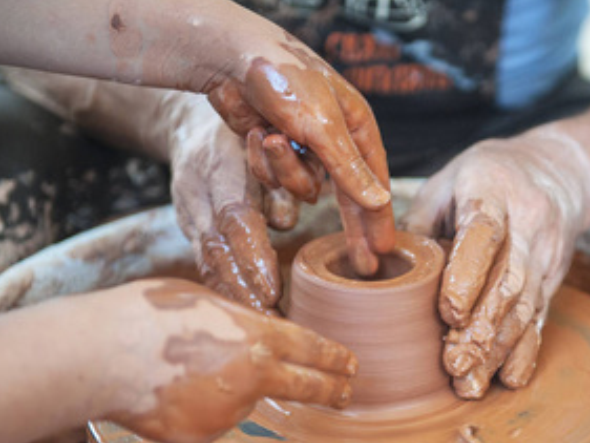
Which is farther out, the surface at [103, 192] or the clay pot at pixel [376, 315]?
Answer:
the surface at [103, 192]
If you measured from the camera, would the surface at [471, 387] or the surface at [368, 30] be closer?
Answer:
the surface at [471, 387]
Quick sanity check: the surface at [26, 185] more than 60cm out from the camera? Reply YES or NO.
Answer:
YES
